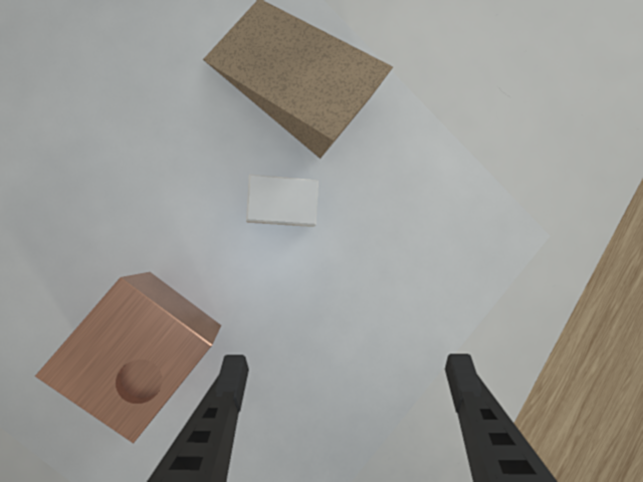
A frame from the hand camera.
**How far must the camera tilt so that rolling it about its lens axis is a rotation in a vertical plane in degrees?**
80 deg

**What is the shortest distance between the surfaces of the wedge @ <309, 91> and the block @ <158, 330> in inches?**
5.1 inches

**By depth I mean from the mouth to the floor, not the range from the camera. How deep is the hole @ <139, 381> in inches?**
0.3 inches

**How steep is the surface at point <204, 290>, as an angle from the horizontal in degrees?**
0 deg

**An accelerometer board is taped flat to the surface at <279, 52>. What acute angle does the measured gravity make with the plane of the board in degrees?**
66 deg

